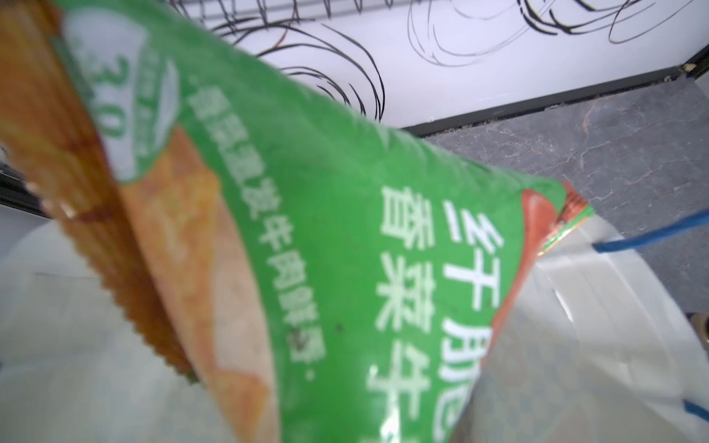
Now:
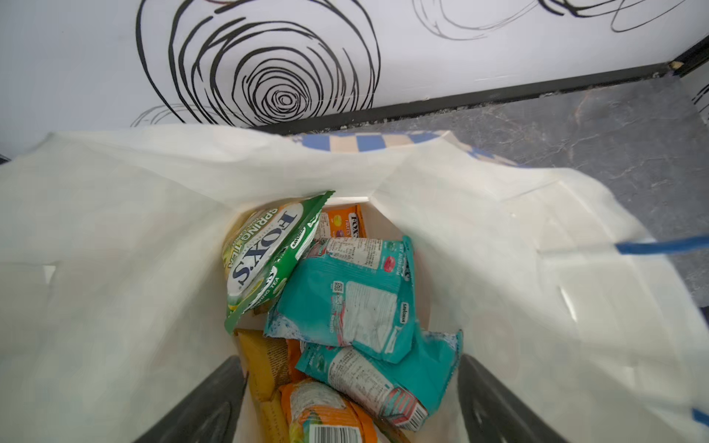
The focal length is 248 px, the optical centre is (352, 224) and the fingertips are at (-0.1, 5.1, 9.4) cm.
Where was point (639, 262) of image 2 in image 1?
[615, 259]
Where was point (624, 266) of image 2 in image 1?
[604, 264]
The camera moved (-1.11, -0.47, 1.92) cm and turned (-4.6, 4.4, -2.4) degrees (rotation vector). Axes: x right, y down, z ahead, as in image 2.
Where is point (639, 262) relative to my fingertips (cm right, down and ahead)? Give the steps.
Same point in image 1: (615, 259)
Lens distortion: small
With the camera's turn undone = (615, 259) rotated by (4.6, -4.4, 2.4) degrees = (574, 247)
Disparity in x = 574 − 639 = -65 px
Pixels from centre = 574 − 352 = 222 px
Depth = (focal length × move right − pixels from centre × move ahead) / disparity = (248 × (-1.11) − 222 × 1.92) / (-65) = (-275.28 − 426.24) / (-65) = -701.52 / (-65) = 10.8 cm
Right of the camera ≈ 12.5 cm
Down from the camera ≈ 1.5 cm
From the fingertips = (right, down, depth) − fingertips = (12.5, 1.5, 10.8) − (-0.1, 5.1, 9.4) = (12.6, -3.6, 1.4) cm
Would the fingertips close on that exact spot? no
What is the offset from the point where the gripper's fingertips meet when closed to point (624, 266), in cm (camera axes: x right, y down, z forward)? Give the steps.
Same point in image 1: (604, 264)
Lens distortion: small
With the camera's turn undone = (604, 264) rotated by (4.6, -4.4, 2.4) degrees = (564, 251)
Disparity in x = 564 − 624 = -60 px
Pixels from centre = 564 − 352 = 212 px
Depth = (focal length × move right − pixels from centre × move ahead) / disparity = (248 × (-1.11) − 212 × 1.92) / (-60) = (-275.28 − 407.04) / (-60) = -682.32 / (-60) = 11.4 cm
Right of the camera ≈ 12.6 cm
Down from the camera ≈ 1.8 cm
From the fingertips = (right, down, depth) − fingertips = (12.6, 1.8, 11.4) − (-0.1, 5.1, 9.4) = (12.7, -3.3, 2.0) cm
Would the fingertips close on that exact spot? no
